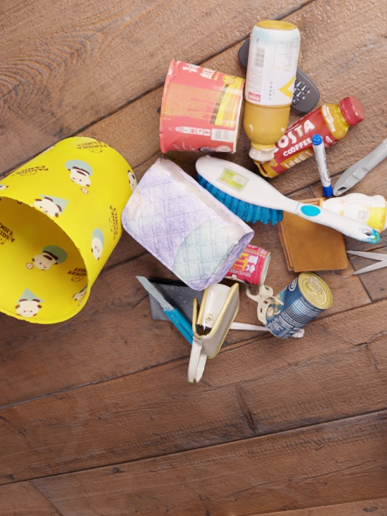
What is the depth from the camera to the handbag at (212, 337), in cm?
115.5
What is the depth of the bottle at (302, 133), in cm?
97.8
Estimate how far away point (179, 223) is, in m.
1.007
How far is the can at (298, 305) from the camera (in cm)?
115.8
